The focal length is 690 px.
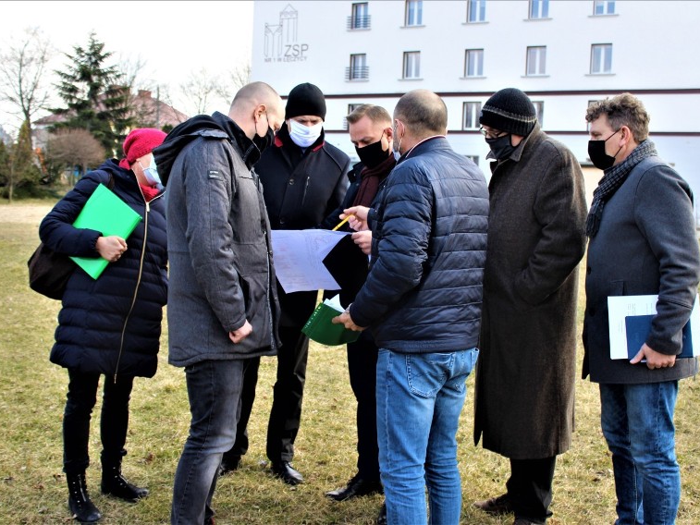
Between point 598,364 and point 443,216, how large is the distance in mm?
1086

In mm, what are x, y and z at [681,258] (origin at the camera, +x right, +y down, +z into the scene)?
(1404, -18, 2938)

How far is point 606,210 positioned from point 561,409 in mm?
1022

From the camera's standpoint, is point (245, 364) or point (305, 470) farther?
point (305, 470)

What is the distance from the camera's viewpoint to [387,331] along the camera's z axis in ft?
9.77

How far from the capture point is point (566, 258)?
3.25 meters

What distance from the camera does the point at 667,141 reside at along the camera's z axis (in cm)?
3414

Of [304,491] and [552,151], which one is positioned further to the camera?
[304,491]

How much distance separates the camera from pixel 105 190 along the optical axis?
11.9 ft

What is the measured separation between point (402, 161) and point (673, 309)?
1.31 m

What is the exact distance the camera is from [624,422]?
3.31 m

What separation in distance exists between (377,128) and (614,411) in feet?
6.37

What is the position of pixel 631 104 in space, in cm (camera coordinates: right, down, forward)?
(130, -73, 319)

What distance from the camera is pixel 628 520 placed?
3.40 metres

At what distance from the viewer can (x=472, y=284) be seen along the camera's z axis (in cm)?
306

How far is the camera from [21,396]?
560cm

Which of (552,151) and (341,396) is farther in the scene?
(341,396)

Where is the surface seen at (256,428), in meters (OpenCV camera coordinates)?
(-0.70, 1.25, 5.17)

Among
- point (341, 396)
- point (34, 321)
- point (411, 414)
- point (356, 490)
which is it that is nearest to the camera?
point (411, 414)

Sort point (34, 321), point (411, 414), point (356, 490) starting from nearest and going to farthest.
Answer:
point (411, 414), point (356, 490), point (34, 321)

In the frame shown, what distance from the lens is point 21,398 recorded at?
554cm

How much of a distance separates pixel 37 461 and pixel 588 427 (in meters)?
3.95

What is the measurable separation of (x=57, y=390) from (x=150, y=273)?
2675 millimetres
